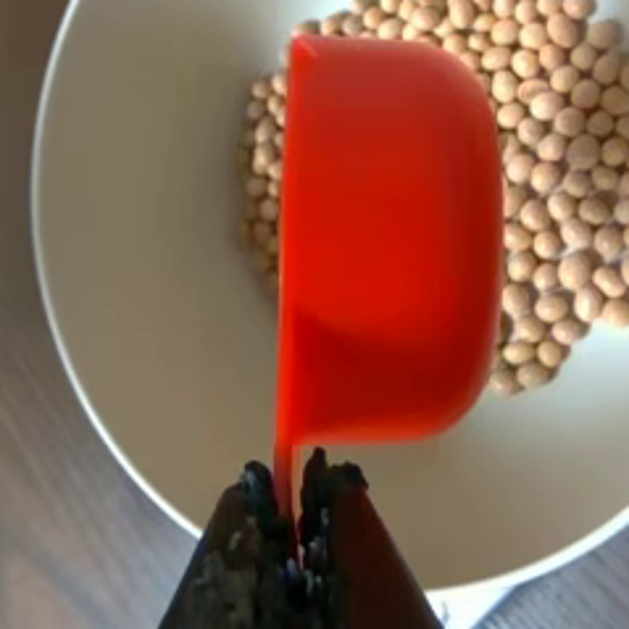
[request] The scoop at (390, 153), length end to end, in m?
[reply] 0.048
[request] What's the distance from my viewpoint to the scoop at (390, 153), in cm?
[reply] 9.8
